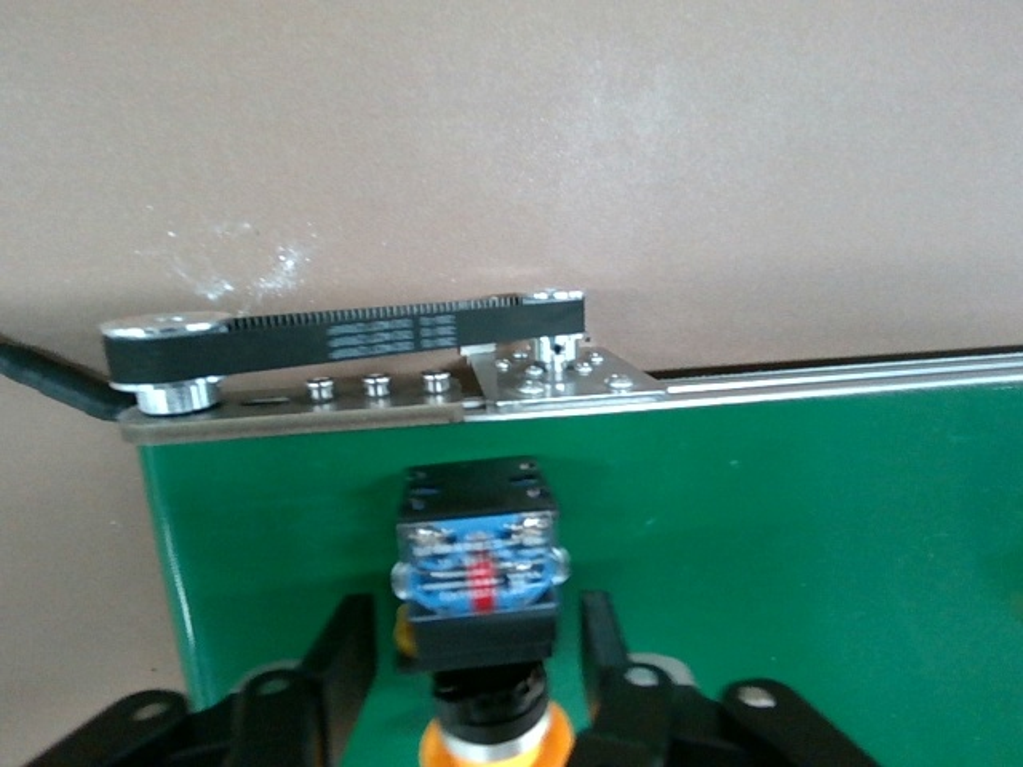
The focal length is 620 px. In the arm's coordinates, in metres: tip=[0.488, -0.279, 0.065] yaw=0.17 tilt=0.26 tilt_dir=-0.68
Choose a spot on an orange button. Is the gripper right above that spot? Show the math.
Orange button: pixel (478, 574)
Going straight down, the gripper lands at: (477, 624)
Error right in the picture ≈ -0.002 m
Error up in the picture ≈ 0.032 m
Picture right, in the arm's axes = (cos(yaw), sin(yaw)) = (cos(0.17), sin(0.17)) = (0.986, 0.169)
Picture up, in the arm's axes = (-sin(yaw), cos(yaw)) = (-0.169, 0.986)
Move = error right × picture right + error up × picture up = -0.002 × (0.986, 0.169) + 0.032 × (-0.169, 0.986) = (-0.007, 0.031) m
Goal = tip + move = (0.488, -0.279) + (-0.007, 0.031) = (0.481, -0.248) m
Distance to move = √((-0.007)² + 0.031²) = 0.032 m
Lined up (within 0.02 m)? 0.032 ≥ 0.02, so no
